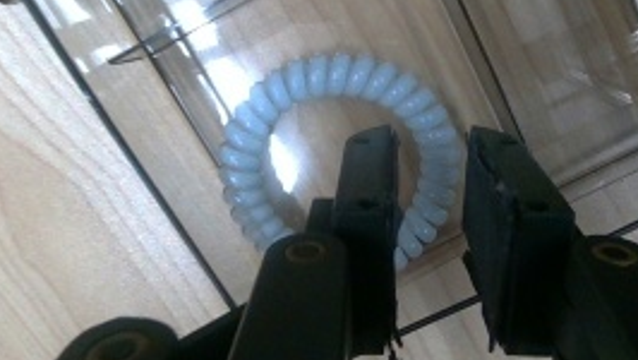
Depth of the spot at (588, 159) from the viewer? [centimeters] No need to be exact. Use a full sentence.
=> In this image, the depth of the spot at (588, 159) is roughly 12 centimeters.
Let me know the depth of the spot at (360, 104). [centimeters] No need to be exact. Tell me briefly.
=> The depth at the spot at (360, 104) is 12 centimeters.
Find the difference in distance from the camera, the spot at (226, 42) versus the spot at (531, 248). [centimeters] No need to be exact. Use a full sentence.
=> Relative to the spot at (531, 248), the spot at (226, 42) is further back by 5 centimeters.
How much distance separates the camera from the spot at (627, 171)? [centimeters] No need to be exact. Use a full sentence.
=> The distance between the lens and the spot at (627, 171) is 12 centimeters.
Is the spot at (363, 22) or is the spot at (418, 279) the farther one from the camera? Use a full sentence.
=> Looking at the spot at (363, 22) and the spot at (418, 279), the one further back is the spot at (418, 279).
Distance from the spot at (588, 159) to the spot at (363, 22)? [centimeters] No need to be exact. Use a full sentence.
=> A straight line from the spot at (363, 22) to the spot at (588, 159) would be 6 centimeters long.
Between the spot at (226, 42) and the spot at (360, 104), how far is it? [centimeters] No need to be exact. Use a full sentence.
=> The distance from the spot at (360, 104) to the spot at (226, 42) is 3 centimeters.
